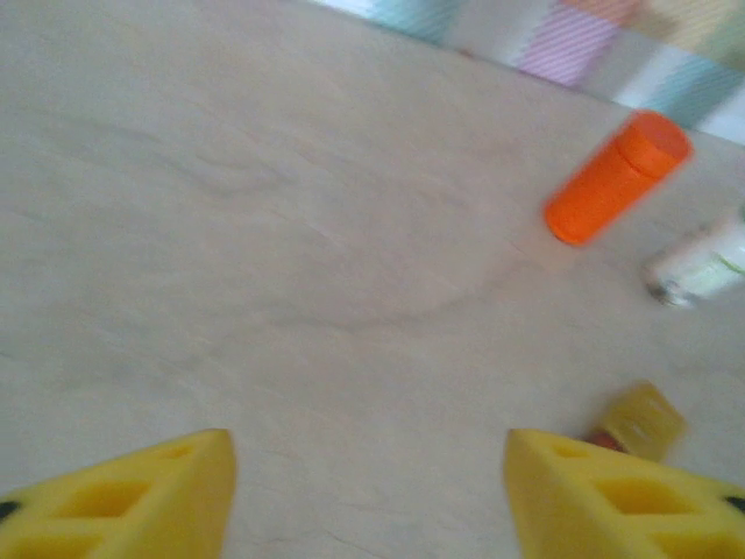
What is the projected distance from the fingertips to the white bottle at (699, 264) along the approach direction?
0.260 m along the approach axis.
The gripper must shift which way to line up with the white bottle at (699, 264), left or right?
My answer: right.
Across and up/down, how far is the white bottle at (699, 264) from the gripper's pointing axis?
Shift 0.265 m to the right and 0.074 m down.
